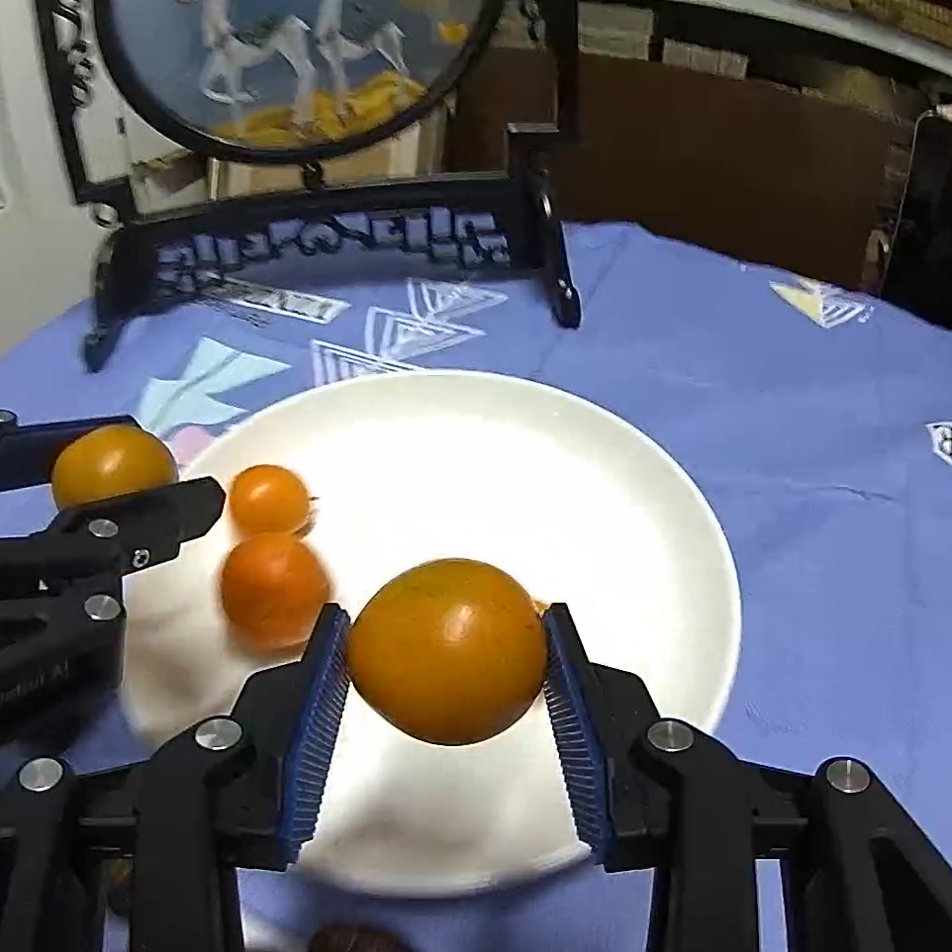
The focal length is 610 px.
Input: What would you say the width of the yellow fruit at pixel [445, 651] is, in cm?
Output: About 3.4 centimeters across.
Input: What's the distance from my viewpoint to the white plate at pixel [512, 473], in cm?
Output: Roughly 30.6 centimeters.
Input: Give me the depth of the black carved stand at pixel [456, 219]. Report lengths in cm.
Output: 45.3 centimeters from the camera.
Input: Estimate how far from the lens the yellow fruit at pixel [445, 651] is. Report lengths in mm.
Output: About 98 millimeters from the camera.
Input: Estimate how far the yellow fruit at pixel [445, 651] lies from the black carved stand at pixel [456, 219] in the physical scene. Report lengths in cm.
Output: About 42.0 centimeters apart.
